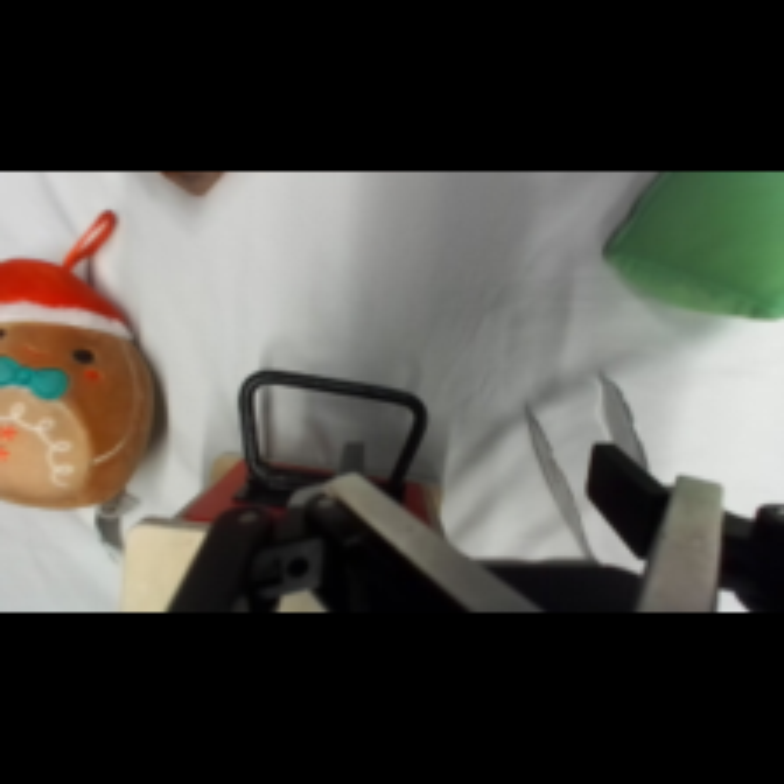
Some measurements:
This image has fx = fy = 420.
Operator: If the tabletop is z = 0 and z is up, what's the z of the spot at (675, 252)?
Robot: 0.029 m
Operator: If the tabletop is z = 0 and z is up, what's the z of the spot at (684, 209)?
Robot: 0.025 m
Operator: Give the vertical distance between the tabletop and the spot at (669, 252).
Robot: 0.027 m
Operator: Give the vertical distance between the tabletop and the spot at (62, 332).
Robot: 0.048 m
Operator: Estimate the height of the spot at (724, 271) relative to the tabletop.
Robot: 0.046 m
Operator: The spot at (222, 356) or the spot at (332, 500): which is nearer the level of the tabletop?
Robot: The spot at (222, 356)
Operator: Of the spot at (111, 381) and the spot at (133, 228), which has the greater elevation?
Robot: The spot at (111, 381)
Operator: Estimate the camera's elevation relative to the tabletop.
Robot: 0.286 m
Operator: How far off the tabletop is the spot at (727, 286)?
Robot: 0.048 m
